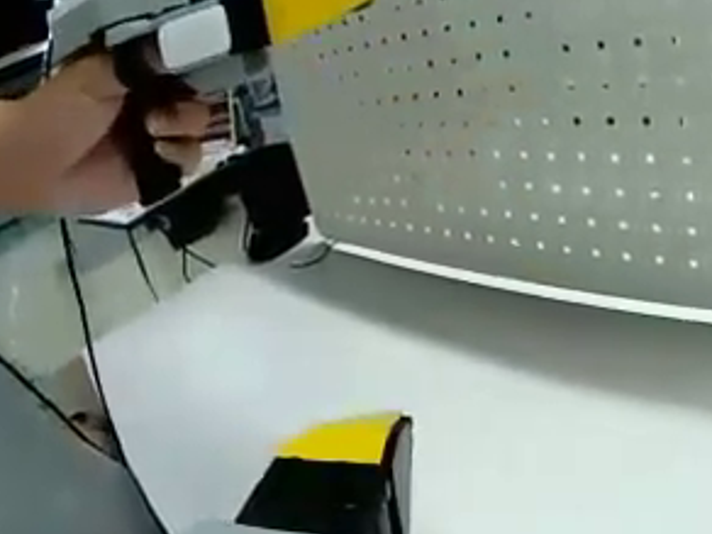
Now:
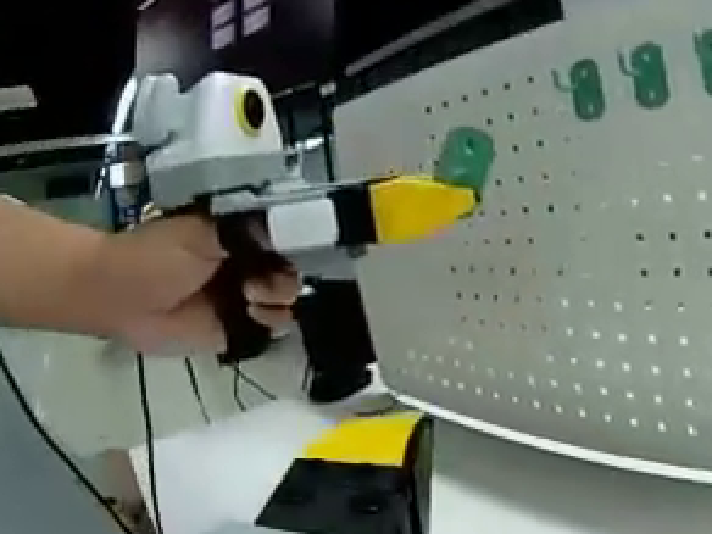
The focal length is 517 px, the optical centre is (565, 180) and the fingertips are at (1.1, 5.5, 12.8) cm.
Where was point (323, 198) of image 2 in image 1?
[214, 6]
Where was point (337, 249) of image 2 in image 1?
[231, 59]
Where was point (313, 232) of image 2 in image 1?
[205, 44]
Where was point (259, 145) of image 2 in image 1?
out of view
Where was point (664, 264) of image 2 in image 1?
[593, 78]
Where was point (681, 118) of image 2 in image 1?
out of view
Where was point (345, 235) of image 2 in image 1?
[237, 42]
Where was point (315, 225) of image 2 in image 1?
[207, 36]
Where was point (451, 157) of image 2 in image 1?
out of view
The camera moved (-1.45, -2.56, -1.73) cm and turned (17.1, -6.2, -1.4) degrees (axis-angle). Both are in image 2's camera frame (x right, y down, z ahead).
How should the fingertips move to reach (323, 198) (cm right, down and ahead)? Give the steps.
Same point in image 1: (214, 6)
Lens distortion: too large to triangulate
Depth ≈ 21.5 cm
Right of the camera ≈ -10.9 cm
Down from the camera ≈ 0.8 cm
Offset = (right, down, depth) - fingertips = (-10.9, 0.8, 21.5) - (1.1, 5.5, 12.8) = (-12.0, -4.7, 8.7) cm
Would closing now pinch that exact spot? no
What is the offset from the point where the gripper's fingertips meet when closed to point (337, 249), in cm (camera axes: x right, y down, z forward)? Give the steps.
Same point in image 1: (231, 59)
Lens distortion: too large to triangulate
Depth ≈ 23.6 cm
Right of the camera ≈ -11.2 cm
Down from the camera ≈ 3.4 cm
Offset = (right, down, depth) - fingertips = (-11.2, 3.4, 23.6) - (1.1, 5.5, 12.8) = (-12.3, -2.1, 10.8) cm
Would closing now pinch that exact spot? no
